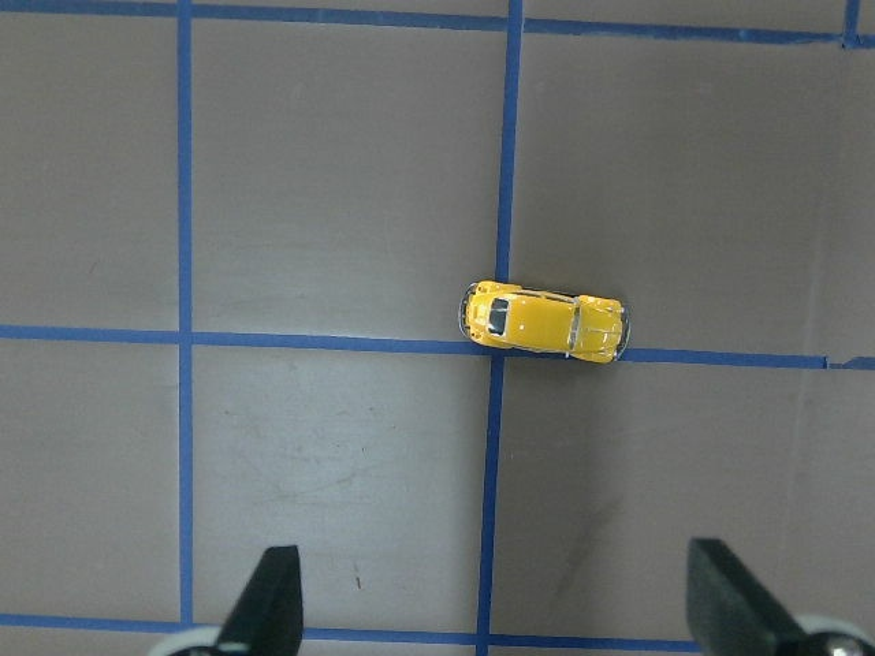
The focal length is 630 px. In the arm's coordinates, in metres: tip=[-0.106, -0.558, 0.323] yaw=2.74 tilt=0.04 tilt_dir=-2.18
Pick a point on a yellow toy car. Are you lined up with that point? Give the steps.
Yellow toy car: pixel (502, 315)
Going straight down, the gripper lands at: (457, 373)
Gap right in the image ≈ 0.032 m
Gap up in the image ≈ 0.047 m
Image right, in the arm's axes = (cos(yaw), sin(yaw)) = (cos(2.74), sin(2.74)) = (-0.920, 0.391)
Image up, in the arm's axes = (-sin(yaw), cos(yaw)) = (-0.391, -0.920)
Move = gap right × image right + gap up × image up = 0.032 × (-0.920, 0.391) + 0.047 × (-0.391, -0.920) = (-0.048, -0.031) m
New position = tip + move = (-0.106, -0.558) + (-0.048, -0.031) = (-0.154, -0.589) m
Length of the move = √((-0.048)² + (-0.031)²) = 0.057 m
Lined up (within 0.02 m)? 0.057 ≥ 0.02, so no
